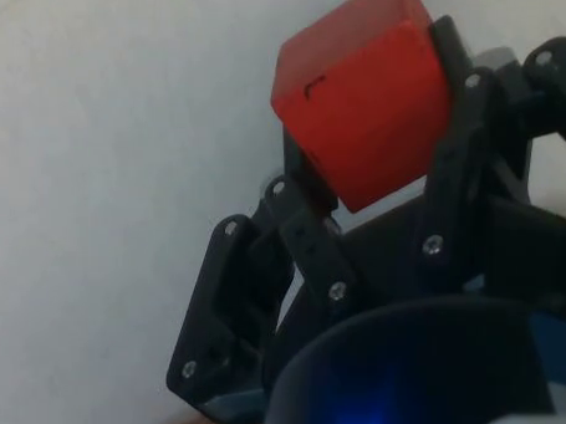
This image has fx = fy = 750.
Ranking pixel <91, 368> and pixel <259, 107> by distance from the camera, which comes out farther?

pixel <91, 368>

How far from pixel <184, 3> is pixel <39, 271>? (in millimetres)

182

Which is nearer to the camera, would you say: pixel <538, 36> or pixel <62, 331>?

pixel <538, 36>

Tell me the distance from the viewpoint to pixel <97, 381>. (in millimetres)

476

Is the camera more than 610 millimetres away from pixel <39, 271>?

No.

